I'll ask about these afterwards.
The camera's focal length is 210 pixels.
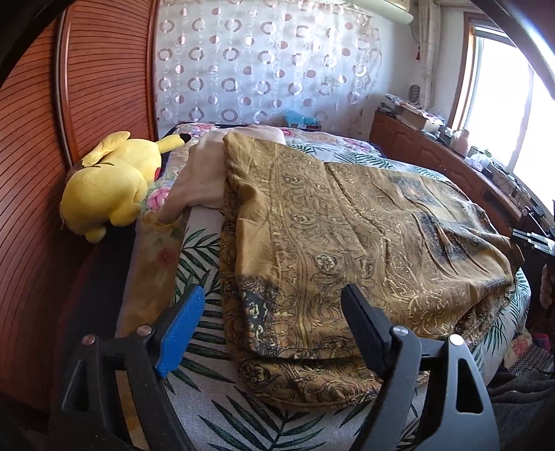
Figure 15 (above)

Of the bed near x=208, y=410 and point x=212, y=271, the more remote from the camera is point x=212, y=271.
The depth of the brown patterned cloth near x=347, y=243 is 18.6cm.
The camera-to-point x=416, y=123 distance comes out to 138.9cm.
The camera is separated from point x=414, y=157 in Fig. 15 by 148.3cm.
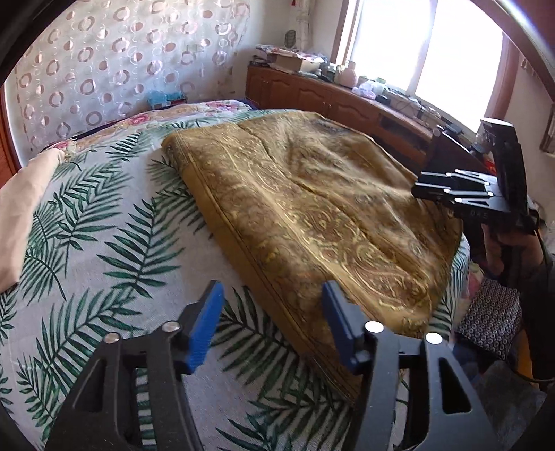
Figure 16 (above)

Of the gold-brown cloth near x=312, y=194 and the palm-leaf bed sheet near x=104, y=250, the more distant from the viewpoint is the gold-brown cloth.
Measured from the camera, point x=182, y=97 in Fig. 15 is 156.9cm away.
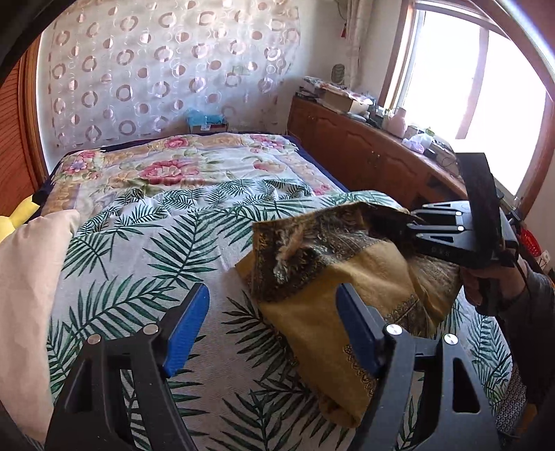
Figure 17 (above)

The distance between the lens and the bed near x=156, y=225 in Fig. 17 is 21.1cm.
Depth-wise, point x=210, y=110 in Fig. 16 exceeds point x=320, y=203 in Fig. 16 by 92.5cm.
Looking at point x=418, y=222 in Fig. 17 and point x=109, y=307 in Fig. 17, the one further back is point x=418, y=222 in Fig. 17.
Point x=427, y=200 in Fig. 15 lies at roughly 31.6cm from the camera.
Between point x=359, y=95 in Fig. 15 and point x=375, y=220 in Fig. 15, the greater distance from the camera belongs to point x=359, y=95 in Fig. 15.
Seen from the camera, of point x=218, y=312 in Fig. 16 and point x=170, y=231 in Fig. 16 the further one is point x=170, y=231 in Fig. 16.
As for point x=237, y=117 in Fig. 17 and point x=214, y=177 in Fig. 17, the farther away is point x=237, y=117 in Fig. 17.
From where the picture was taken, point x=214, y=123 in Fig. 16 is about 31.9cm away.
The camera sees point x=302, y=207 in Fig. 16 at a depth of 18.9cm.
